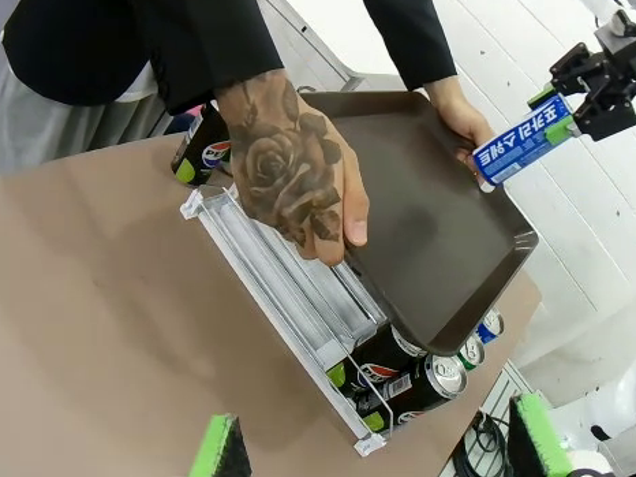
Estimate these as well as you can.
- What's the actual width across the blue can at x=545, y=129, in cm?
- It measures about 4.5 centimeters.
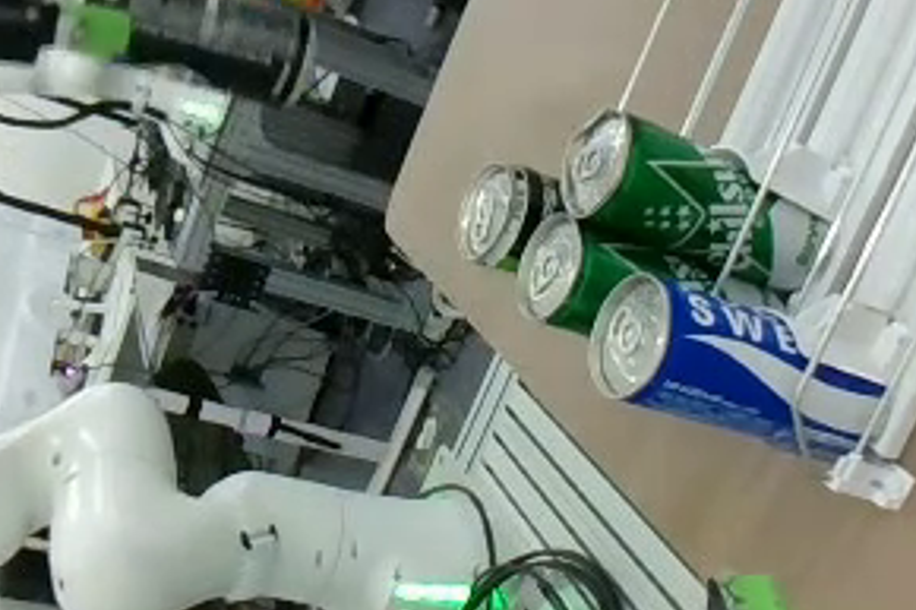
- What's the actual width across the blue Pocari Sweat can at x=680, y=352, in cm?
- It measures about 5.0 centimeters.
